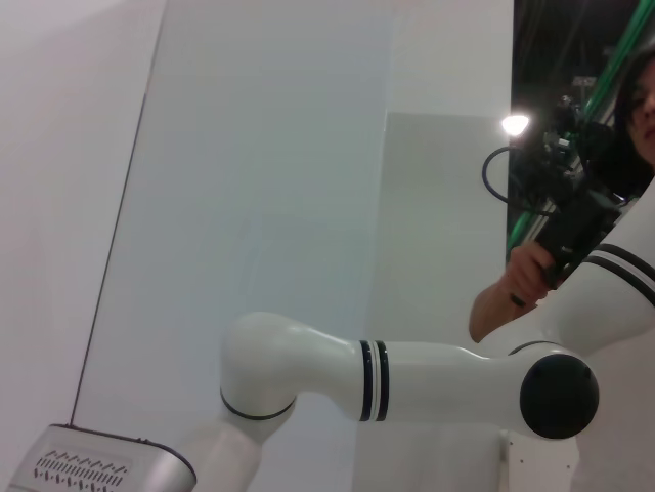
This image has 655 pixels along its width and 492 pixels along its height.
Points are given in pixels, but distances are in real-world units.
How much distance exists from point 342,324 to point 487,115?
136.6 cm

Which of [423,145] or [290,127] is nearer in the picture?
[290,127]

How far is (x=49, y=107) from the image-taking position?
2.484ft

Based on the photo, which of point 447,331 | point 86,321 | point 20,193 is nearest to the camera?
point 20,193

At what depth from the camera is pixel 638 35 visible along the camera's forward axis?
340.7 centimetres

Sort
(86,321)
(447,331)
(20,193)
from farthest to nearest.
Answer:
(447,331) → (86,321) → (20,193)

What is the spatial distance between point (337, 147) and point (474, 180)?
1.094 m

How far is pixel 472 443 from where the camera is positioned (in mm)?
1795

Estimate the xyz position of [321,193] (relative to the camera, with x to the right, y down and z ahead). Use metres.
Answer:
(0.002, -0.088, 0.977)

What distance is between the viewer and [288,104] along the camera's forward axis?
40.14 inches

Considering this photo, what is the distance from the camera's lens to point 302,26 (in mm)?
1066

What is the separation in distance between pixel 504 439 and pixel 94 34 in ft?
4.955

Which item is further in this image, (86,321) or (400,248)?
(400,248)

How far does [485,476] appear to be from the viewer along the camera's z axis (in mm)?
1775

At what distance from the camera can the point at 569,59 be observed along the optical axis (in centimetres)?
450.8

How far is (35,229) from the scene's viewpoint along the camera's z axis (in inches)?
29.55

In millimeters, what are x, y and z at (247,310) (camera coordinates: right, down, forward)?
(-109, 91, 925)

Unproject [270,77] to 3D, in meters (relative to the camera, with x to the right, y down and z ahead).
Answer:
(-0.083, -0.283, 1.032)

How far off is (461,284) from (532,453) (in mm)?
509

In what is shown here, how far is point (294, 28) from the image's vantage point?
1.064m

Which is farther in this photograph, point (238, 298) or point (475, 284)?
point (475, 284)

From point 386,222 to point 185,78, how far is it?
1.050 meters

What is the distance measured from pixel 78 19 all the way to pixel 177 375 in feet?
1.611
